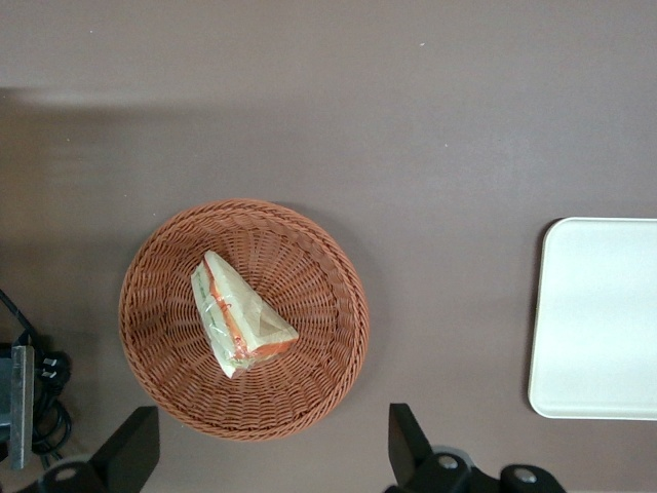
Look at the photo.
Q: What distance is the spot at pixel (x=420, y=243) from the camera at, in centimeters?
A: Depth: 49.9 centimeters.
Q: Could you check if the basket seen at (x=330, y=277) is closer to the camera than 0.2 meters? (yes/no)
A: No.
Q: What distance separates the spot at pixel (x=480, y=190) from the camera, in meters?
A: About 0.488 meters.
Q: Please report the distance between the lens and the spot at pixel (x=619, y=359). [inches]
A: 20.2 inches.
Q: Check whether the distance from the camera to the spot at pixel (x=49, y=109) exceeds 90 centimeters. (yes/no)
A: No.
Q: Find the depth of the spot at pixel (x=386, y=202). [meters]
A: 0.492 meters or so.
